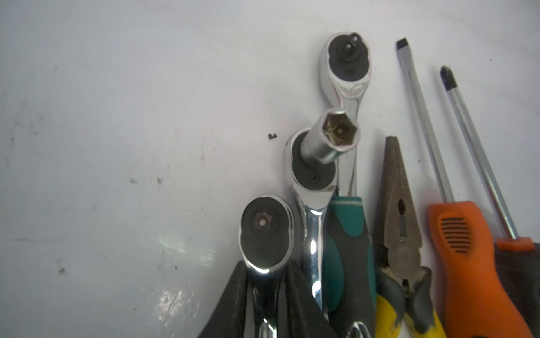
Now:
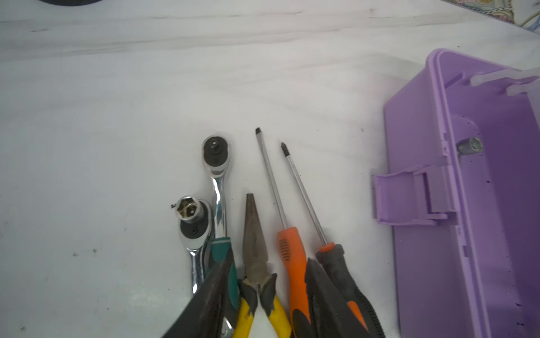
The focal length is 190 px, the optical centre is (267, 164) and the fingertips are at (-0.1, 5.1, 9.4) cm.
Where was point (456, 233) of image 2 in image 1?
out of view
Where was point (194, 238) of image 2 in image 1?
[314, 190]
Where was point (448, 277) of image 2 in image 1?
out of view
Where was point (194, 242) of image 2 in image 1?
[315, 196]
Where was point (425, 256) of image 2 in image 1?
out of view
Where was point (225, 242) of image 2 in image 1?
[356, 205]
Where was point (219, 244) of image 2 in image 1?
[347, 207]
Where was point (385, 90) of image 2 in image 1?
out of view
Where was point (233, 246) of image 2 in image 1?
[365, 215]
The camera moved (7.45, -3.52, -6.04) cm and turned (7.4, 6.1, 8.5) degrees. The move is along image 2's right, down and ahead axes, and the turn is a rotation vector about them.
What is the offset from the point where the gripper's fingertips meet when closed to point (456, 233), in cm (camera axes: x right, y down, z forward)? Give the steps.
Match in image 1: out of view, so can't triangulate
Estimated depth ≈ 13.4 cm
Right of the camera ≈ 13.4 cm
Down from the camera ≈ 4.6 cm
From the fingertips = (right, down, depth) − fingertips = (13.4, 4.6, 13.4) − (-0.1, 5.1, 9.4) = (13.5, -0.5, 4.0) cm
Would closing now pinch that exact spot? no
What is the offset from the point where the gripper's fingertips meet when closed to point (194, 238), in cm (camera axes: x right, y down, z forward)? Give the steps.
Match in image 1: (314, 190)
Lens distortion: small
Corrected for the turn = (314, 190) rotated by (-7.4, -6.1, -8.5) degrees = (299, 209)
Disparity in x = 299 − 194 = 105 px
Pixels from centre = 299 − 267 = 32 px
Depth = (focal length × move right − pixels from centre × move ahead) / disparity = (190 × 7.45 − 32 × (-6.04)) / 105 = (1415.5 − (-193.28)) / 105 = 1608.78 / 105 = 15.3 cm
Right of the camera ≈ -5.9 cm
Down from the camera ≈ 5.6 cm
From the fingertips = (right, down, depth) − fingertips = (-5.9, 5.6, 15.3) − (-0.1, 5.1, 9.4) = (-5.8, 0.5, 5.9) cm
Would closing now pinch that exact spot? no
